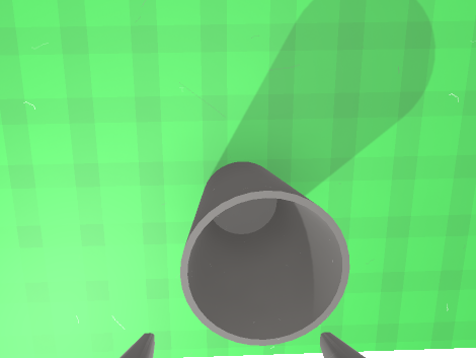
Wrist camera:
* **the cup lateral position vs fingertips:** 0.022 m to the right
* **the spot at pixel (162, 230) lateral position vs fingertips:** 0.036 m to the left
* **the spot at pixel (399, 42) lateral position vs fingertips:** 0.101 m to the right
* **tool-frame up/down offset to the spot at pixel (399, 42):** 0.092 m up
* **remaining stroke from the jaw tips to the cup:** 0.106 m
